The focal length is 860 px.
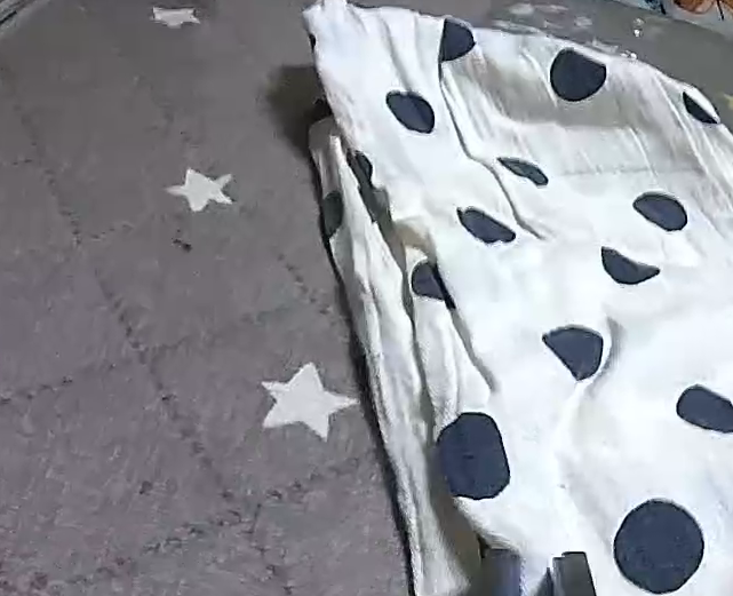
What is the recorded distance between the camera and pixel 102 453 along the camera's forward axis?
0.192 m

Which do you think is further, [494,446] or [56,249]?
[56,249]

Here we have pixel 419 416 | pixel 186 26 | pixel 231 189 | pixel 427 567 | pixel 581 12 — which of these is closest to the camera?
pixel 427 567

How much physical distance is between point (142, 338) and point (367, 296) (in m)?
0.062

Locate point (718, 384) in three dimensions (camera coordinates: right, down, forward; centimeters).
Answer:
(9.8, 2.4, 22.3)

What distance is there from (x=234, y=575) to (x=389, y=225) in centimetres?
11.5

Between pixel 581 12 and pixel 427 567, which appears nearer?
pixel 427 567

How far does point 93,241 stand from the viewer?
252 mm

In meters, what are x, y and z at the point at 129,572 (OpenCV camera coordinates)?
(-0.051, 0.056, 0.169)

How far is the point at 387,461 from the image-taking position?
20.3cm

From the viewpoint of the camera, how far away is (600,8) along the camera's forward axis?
0.536 meters

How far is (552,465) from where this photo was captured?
18.7 cm

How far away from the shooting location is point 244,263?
10.01 inches

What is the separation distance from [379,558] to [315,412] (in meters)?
0.045

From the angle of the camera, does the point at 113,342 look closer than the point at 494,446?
No

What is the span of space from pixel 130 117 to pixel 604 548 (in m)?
0.236

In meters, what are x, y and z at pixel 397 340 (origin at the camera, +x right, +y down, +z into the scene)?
(0.008, 0.011, 0.218)

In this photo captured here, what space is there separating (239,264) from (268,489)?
0.272 feet

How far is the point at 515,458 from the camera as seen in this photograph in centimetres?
18.4

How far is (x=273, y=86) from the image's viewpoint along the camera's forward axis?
0.352 m

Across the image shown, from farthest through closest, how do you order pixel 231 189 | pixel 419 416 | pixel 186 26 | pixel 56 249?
pixel 186 26, pixel 231 189, pixel 56 249, pixel 419 416

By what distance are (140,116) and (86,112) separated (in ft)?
0.071

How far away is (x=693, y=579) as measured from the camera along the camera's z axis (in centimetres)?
16.7
